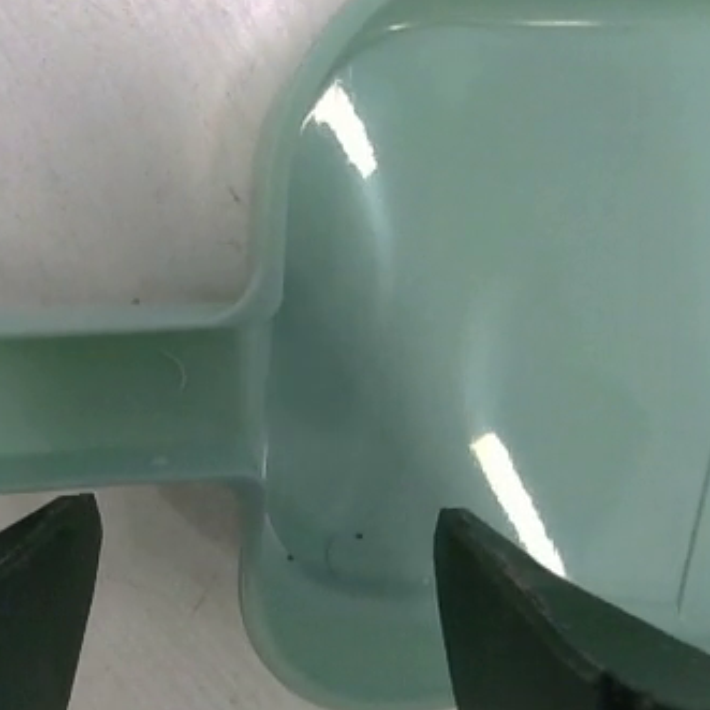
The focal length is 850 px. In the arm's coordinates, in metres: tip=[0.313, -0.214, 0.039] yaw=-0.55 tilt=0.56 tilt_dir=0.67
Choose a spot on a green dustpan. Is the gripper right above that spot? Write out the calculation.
Green dustpan: at (558, 157)
Going straight down, the gripper lands at: (247, 477)
Offset right in the picture ≈ 0.061 m
Offset up in the picture ≈ 0.060 m
Picture right, in the arm's axes = (cos(yaw), sin(yaw)) = (cos(-0.55), sin(-0.55)) = (0.853, -0.523)
Picture up, in the arm's axes = (-sin(yaw), cos(yaw)) = (0.523, 0.853)
Move = offset right · picture right + offset up · picture up = 0.061 · (0.853, -0.523) + 0.060 · (0.523, 0.853) = (0.083, 0.019) m
Goal = tip + move = (0.313, -0.214) + (0.083, 0.019) = (0.396, -0.195) m
Distance to move = √(0.083² + 0.019²) = 0.085 m
Lined up (within 0.02 m)? 0.085 ≥ 0.02, so no
